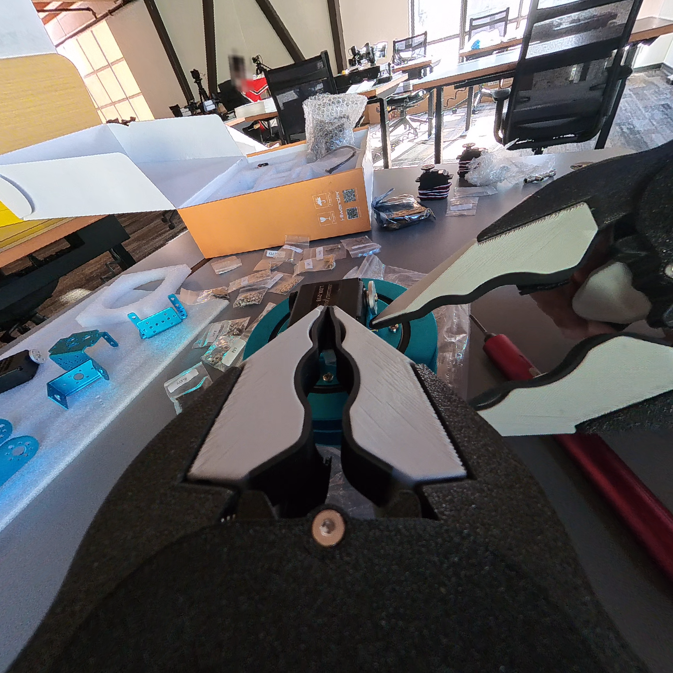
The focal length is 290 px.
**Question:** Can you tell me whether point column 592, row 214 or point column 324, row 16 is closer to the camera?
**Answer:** Point column 592, row 214

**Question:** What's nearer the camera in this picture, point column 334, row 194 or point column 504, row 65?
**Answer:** Point column 334, row 194

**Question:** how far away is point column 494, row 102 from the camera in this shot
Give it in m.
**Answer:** About 4.3 m

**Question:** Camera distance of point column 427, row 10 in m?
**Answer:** About 4.6 m

